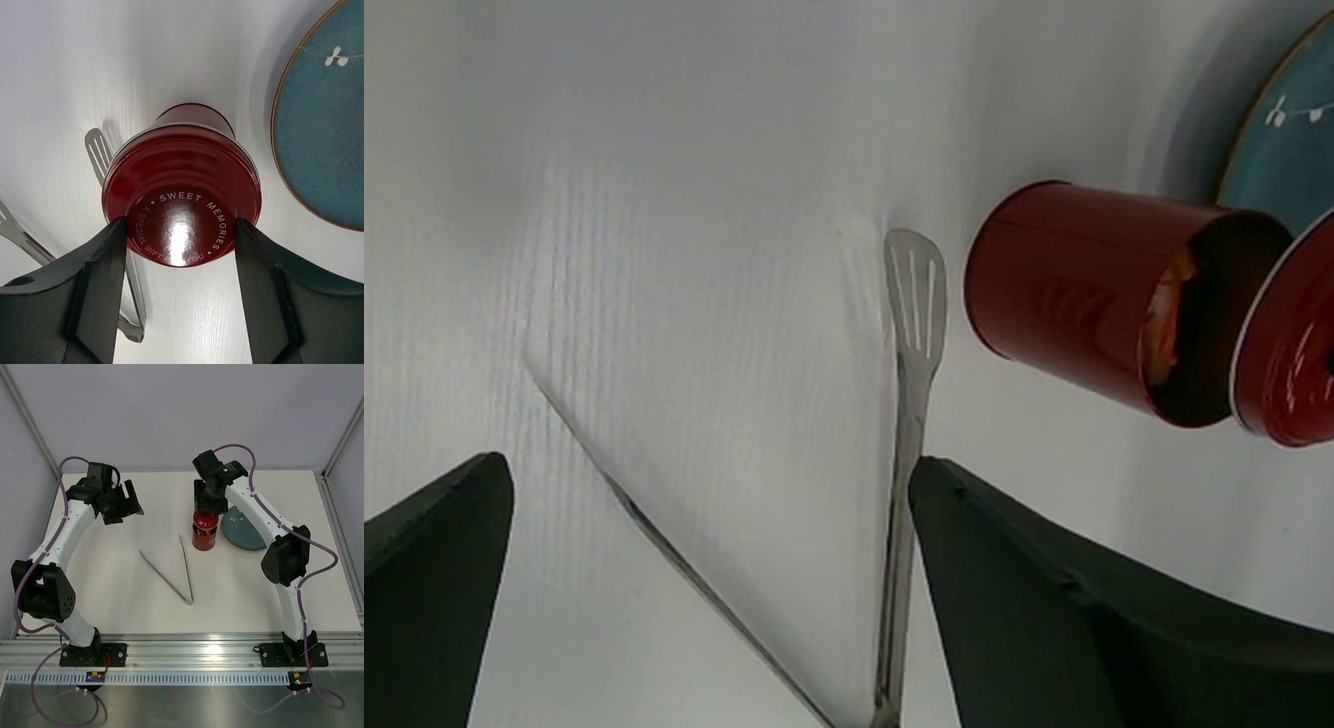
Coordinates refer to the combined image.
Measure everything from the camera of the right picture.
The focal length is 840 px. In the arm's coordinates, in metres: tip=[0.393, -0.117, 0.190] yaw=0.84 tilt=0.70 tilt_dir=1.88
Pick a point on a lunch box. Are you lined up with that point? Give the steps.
Lunch box: pixel (1080, 290)
Spot straight below the gripper: (532, 293)
Offset right in the image ≈ 0.200 m
Offset up in the image ≈ 0.000 m
Image right, in the arm's axes = (cos(yaw), sin(yaw)) = (cos(0.84), sin(0.84)) = (0.667, 0.745)
Image up, in the arm's axes = (-sin(yaw), cos(yaw)) = (-0.745, 0.667)
Move = offset right × image right + offset up × image up = 0.200 × (0.667, 0.745) + 0.000 × (-0.745, 0.667) = (0.133, 0.149) m
Goal = tip + move = (0.393, -0.117) + (0.133, 0.149) = (0.526, 0.032) m
Length of the move = √(0.133² + 0.149²) = 0.200 m
Lined up (within 0.02 m)? 0.200 ≥ 0.02, so no
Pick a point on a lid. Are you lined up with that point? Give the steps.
Lid: pixel (1324, 345)
Spot straight below the gripper: (532, 293)
Offset right in the image ≈ 0.211 m
Offset up in the image ≈ -0.002 m
Image right, in the arm's axes = (cos(yaw), sin(yaw)) = (cos(0.84), sin(0.84)) = (0.667, 0.745)
Image up, in the arm's axes = (-sin(yaw), cos(yaw)) = (-0.745, 0.667)
Move = offset right × image right + offset up × image up = 0.211 × (0.667, 0.745) + (-0.002) × (-0.745, 0.667) = (0.142, 0.156) m
Goal = tip + move = (0.393, -0.117) + (0.142, 0.156) = (0.535, 0.039) m
Length of the move = √(0.142² + 0.156²) = 0.211 m
Lined up (within 0.02 m)? 0.211 ≥ 0.02, so no
